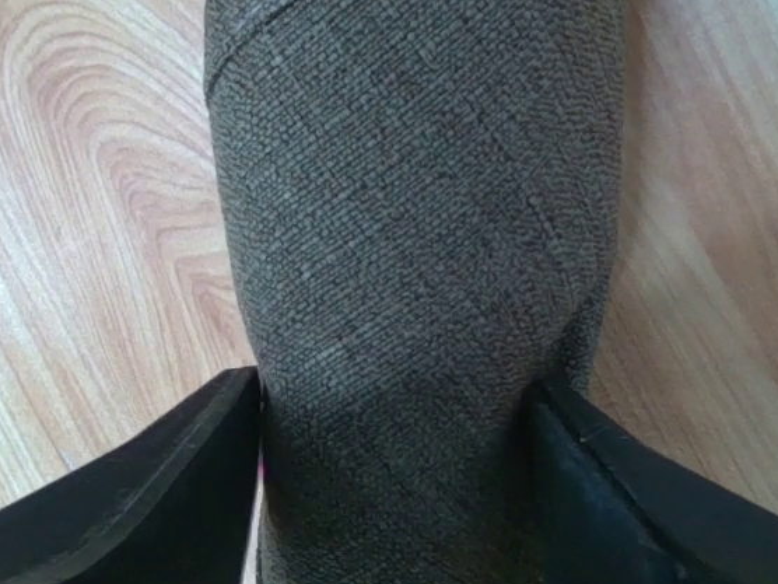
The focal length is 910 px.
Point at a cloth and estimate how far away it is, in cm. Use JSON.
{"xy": [417, 42], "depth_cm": 11.9}
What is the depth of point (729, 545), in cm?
7.6
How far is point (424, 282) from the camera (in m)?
0.124
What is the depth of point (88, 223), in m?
0.180
